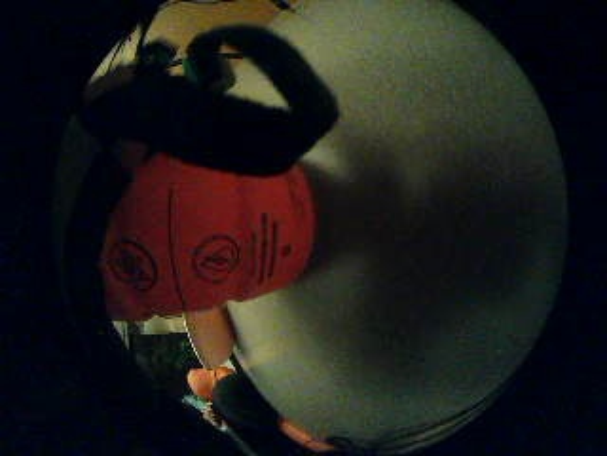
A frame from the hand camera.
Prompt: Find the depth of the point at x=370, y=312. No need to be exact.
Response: The photo places the point at x=370, y=312 at a depth of 72 millimetres.

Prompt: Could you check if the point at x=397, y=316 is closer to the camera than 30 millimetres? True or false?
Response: false

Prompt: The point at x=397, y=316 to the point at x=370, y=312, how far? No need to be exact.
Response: The distance from the point at x=397, y=316 to the point at x=370, y=312 is 16 millimetres.

